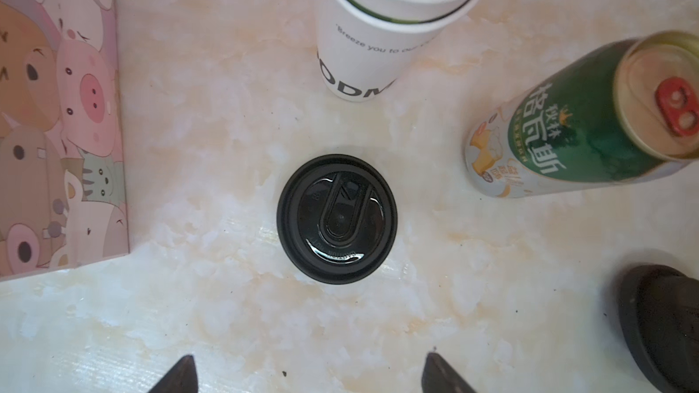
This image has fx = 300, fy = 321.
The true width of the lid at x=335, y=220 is 8.6 cm.
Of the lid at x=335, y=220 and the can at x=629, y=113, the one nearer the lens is the can.
